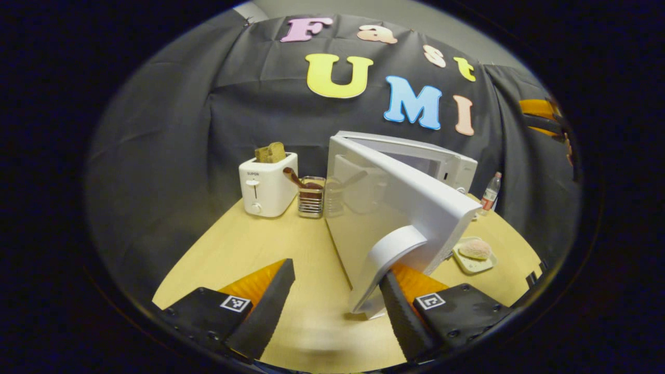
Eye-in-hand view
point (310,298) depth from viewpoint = 240 millimetres.
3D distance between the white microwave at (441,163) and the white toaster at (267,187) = 503 millimetres.
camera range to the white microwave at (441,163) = 411 millimetres.
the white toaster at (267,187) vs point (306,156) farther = Point (306,156).
